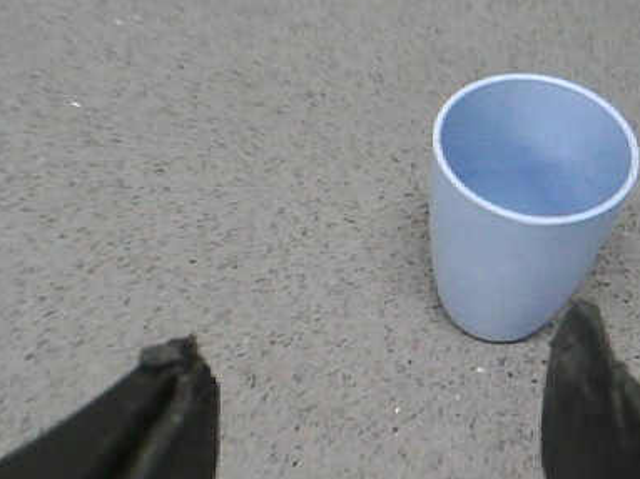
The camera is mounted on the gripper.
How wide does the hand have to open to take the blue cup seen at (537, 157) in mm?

72 millimeters

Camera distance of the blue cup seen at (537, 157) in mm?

367 millimeters

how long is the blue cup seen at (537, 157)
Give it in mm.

114 millimeters

